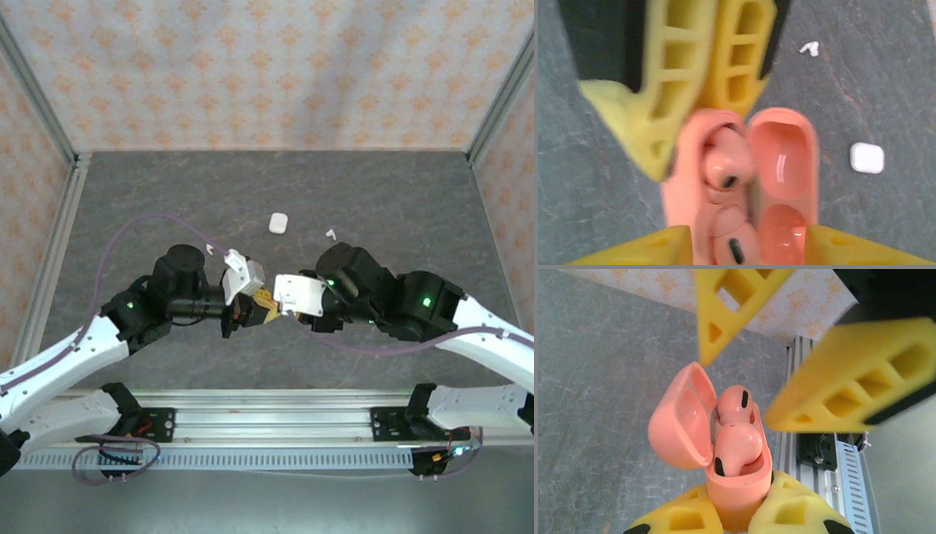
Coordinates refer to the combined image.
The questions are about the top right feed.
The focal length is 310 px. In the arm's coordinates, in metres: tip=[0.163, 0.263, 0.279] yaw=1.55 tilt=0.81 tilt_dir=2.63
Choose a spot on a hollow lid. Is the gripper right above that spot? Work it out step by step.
Hollow lid: pixel (783, 198)
Going straight down, the gripper lands at: (743, 238)
Offset right in the picture ~ 0.011 m
Offset up in the picture ~ 0.012 m
Picture right, in the arm's axes = (cos(yaw), sin(yaw)) = (cos(1.55), sin(1.55)) = (0.021, 1.000)
Picture up, in the arm's axes = (-sin(yaw), cos(yaw)) = (-1.000, 0.021)
Move = offset right * picture right + offset up * picture up = 0.011 * (0.021, 1.000) + 0.012 * (-1.000, 0.021) = (-0.012, 0.011) m
Target = tip + move = (0.163, 0.263) + (-0.012, 0.011) = (0.151, 0.274) m
Distance to move = sqrt((-0.012)**2 + 0.011**2) = 0.016 m
Lined up (within 0.02 m)? 0.016 < 0.02, so yes
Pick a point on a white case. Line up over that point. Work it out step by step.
White case: pixel (866, 159)
Going straight down, the gripper lands at: (743, 238)
Offset right in the picture ~ 0.318 m
Offset up in the picture ~ 0.071 m
Picture right, in the arm's axes = (cos(yaw), sin(yaw)) = (cos(1.55), sin(1.55)) = (0.021, 1.000)
Picture up, in the arm's axes = (-sin(yaw), cos(yaw)) = (-1.000, 0.021)
Move = offset right * picture right + offset up * picture up = 0.318 * (0.021, 1.000) + 0.071 * (-1.000, 0.021) = (-0.064, 0.319) m
Target = tip + move = (0.163, 0.263) + (-0.064, 0.319) = (0.099, 0.582) m
Distance to move = sqrt((-0.064)**2 + 0.319**2) = 0.325 m
Lined up before moving (within 0.02 m)? 0.325 >= 0.02, so no
